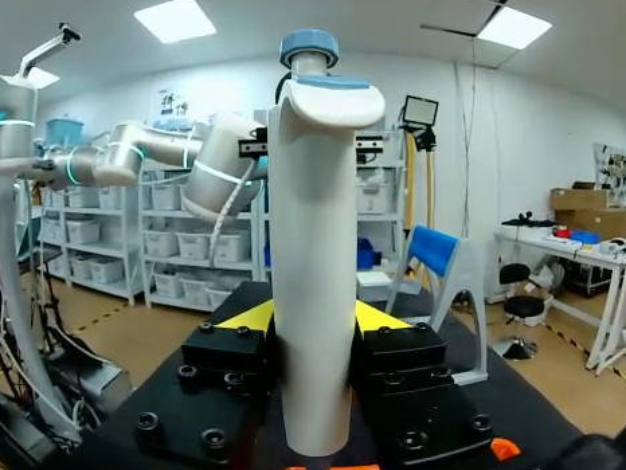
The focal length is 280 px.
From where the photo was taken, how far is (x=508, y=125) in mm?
2488

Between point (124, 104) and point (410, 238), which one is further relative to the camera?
point (124, 104)

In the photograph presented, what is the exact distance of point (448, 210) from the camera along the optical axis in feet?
8.65

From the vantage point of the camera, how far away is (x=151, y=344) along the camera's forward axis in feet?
5.87

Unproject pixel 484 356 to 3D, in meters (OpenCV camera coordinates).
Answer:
(0.298, 0.226, 0.403)

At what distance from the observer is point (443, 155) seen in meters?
2.57

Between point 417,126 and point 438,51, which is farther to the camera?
point 438,51

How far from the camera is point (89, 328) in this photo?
1762 millimetres

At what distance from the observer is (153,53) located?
7.260 ft

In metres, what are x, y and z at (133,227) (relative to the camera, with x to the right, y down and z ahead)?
(-1.920, -0.024, 2.608)

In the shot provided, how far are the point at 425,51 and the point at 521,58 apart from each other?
119.0 centimetres

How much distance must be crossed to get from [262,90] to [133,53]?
1.57m

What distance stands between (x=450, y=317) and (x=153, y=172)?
115.82 inches

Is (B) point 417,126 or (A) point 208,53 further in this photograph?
(A) point 208,53

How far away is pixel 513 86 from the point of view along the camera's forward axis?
7.910 ft

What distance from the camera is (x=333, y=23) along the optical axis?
1973 mm

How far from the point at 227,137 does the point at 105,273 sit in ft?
10.09
